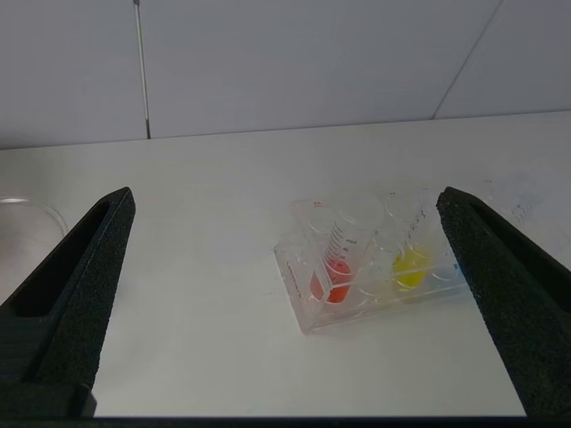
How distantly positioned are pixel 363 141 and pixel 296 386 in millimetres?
317

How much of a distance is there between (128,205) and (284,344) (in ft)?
0.800

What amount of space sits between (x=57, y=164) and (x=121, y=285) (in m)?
0.163

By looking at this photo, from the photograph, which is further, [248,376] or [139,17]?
[139,17]

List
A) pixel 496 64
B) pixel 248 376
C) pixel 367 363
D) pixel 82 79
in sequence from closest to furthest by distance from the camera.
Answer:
pixel 248 376, pixel 367 363, pixel 82 79, pixel 496 64

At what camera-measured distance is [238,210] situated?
0.396 m

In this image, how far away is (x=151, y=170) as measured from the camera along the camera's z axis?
40.6cm

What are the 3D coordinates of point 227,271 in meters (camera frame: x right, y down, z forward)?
(-0.054, 0.053, 0.351)

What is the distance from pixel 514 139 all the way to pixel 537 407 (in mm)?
582

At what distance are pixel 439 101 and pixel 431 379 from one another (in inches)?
14.83

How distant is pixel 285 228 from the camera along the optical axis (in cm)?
39.3

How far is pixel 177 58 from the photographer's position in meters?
0.371

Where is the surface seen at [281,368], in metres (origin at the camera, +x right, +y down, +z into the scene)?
(-0.004, 0.124, 0.309)

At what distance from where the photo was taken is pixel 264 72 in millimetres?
416

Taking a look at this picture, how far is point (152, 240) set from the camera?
35.5 centimetres

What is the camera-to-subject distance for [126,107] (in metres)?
0.394

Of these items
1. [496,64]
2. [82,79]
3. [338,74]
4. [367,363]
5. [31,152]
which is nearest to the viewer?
[367,363]

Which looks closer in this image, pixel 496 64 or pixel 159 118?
pixel 159 118

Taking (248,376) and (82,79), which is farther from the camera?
(82,79)

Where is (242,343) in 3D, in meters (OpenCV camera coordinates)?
(-0.036, 0.106, 0.314)

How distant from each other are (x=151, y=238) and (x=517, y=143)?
51.6 cm

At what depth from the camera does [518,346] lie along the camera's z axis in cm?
8.5

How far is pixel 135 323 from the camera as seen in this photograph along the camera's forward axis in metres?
0.306
